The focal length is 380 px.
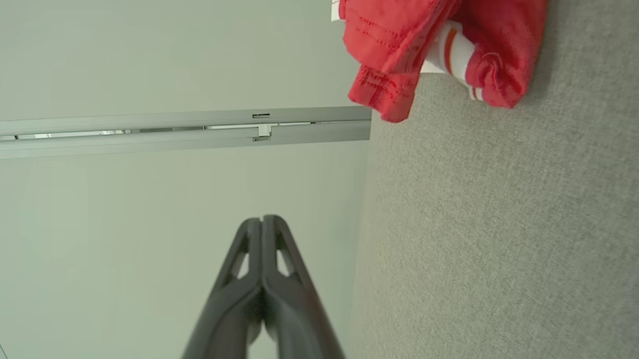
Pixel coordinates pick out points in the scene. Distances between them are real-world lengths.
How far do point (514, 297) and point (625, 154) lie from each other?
0.076 metres

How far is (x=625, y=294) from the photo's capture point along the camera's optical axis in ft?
0.441

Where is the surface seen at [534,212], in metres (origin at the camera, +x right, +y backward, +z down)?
(0.082, -0.164, 0.013)

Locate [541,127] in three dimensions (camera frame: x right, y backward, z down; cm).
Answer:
(8.1, -15.8, -1.9)

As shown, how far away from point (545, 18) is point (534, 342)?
126mm

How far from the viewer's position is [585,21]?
0.136 m

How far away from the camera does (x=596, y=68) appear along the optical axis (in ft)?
0.444

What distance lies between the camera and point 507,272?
7.13 inches

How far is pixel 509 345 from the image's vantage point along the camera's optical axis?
184mm

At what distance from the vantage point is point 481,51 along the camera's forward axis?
159 millimetres

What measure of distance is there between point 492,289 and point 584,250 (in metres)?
0.053

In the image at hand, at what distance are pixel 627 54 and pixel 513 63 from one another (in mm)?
35

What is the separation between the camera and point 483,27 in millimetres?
161

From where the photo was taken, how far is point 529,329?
0.172 metres

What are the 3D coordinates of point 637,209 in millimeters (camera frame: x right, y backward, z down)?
(94, -129, 9)

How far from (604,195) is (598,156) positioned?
0.51 inches

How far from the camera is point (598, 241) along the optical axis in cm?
14.1

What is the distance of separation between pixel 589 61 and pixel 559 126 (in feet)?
0.076
